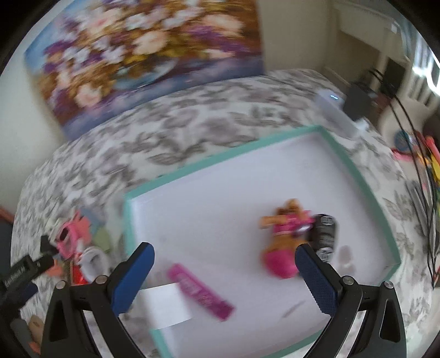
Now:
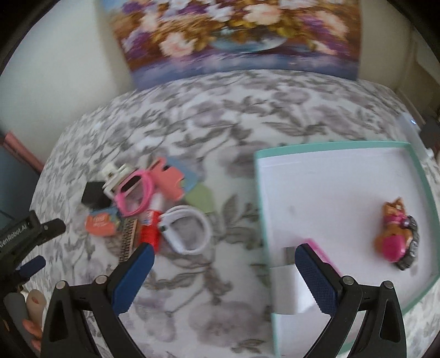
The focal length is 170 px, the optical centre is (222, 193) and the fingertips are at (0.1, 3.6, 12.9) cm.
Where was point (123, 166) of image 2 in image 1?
[58, 220]
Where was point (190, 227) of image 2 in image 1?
[101, 262]
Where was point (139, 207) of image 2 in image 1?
[71, 251]
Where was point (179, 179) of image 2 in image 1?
[88, 226]
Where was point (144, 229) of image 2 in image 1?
[74, 268]
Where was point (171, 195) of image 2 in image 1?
[85, 239]
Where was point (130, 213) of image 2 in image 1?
[68, 255]
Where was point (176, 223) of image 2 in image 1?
[94, 260]
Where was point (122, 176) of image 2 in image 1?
[58, 228]
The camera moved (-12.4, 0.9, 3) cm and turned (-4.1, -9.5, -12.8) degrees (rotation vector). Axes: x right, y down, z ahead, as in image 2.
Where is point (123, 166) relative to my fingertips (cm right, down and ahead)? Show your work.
Match in image 1: (58, 220)
Lens distortion: too large to triangulate
Depth ≈ 20.9 cm
Right of the camera ≈ -14.1 cm
Down from the camera ≈ -3.9 cm
From the fingertips = (right, down, depth) - fingertips = (-14.1, -3.9, 20.9) - (0.1, 3.6, 12.9) = (-14.2, -7.5, 8.0) cm
Would closing now pinch that exact spot? no
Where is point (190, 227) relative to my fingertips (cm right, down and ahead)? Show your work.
Match in image 1: (101, 262)
Lens distortion: too large to triangulate
Depth ≈ 18.9 cm
Right of the camera ≈ -3.8 cm
Down from the camera ≈ 3.8 cm
From the fingertips = (right, down, depth) - fingertips = (-3.8, 3.8, 18.9) - (0.1, 3.6, 12.9) = (-3.9, 0.2, 6.0) cm
Would closing now pinch that exact spot? no
